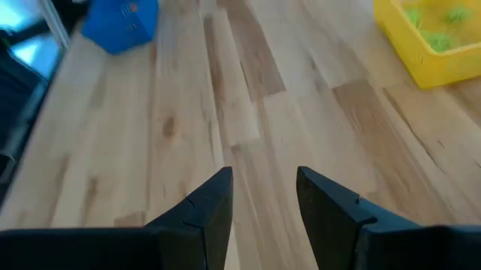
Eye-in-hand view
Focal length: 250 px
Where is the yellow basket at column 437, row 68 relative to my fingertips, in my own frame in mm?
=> right 145, then up 38, then forward 109
